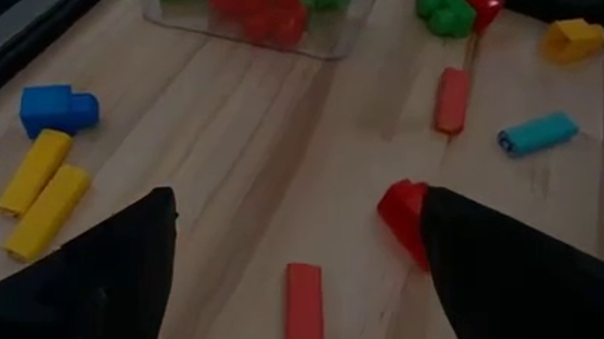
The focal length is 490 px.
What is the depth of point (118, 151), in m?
0.410
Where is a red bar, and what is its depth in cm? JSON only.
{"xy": [455, 79], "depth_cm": 48.1}
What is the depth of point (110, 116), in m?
0.432
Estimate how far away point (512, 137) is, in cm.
43.9
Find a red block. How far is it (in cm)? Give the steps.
Location: (305, 274)
Opposite edges: (285, 323), (323, 323)
Apparent size = 323 − 285 = 38 px
Physical size ≈ 2.5 cm
Distance = focal length × physical size ÷ apparent size = 490 × 2.5 ÷ 38 = 32.2 cm
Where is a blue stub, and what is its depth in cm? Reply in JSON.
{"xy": [552, 130], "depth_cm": 44.8}
